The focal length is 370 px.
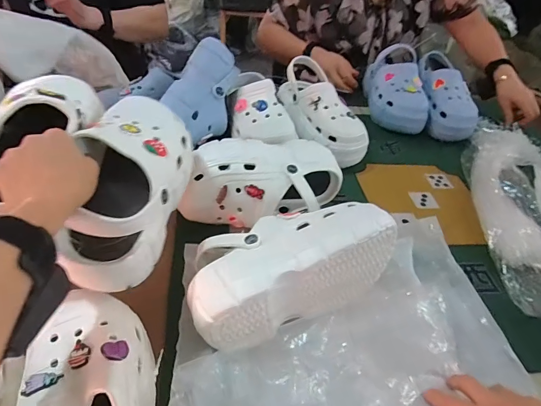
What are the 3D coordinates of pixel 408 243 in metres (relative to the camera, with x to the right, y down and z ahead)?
(0.194, 0.057, 0.519)

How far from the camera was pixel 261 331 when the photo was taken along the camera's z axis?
41.0 cm

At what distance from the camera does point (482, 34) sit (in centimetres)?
102.2

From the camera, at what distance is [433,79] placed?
0.869 metres

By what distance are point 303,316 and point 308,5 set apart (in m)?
0.959

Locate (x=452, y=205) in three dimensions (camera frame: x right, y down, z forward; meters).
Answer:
(0.322, 0.005, 0.654)

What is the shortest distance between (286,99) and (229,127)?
0.167 metres

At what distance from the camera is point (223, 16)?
8.623 feet

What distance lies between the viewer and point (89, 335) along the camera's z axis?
1.124ft

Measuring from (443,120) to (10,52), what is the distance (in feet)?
2.769

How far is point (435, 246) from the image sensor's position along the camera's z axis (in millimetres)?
547

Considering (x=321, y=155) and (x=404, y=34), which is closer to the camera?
(x=321, y=155)

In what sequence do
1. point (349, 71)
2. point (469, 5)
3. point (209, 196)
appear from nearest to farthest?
point (209, 196) → point (349, 71) → point (469, 5)

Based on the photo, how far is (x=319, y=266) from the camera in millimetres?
395

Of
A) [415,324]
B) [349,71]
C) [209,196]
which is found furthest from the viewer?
[349,71]

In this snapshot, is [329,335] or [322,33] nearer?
[329,335]

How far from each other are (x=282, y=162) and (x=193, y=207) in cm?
14.6

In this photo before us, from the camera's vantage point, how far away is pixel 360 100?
3.149 feet

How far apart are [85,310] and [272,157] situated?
0.313 meters

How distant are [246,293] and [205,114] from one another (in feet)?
1.277

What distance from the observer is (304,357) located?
1.307 feet

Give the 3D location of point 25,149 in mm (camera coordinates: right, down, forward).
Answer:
(-208, -45, 317)

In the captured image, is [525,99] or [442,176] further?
[525,99]
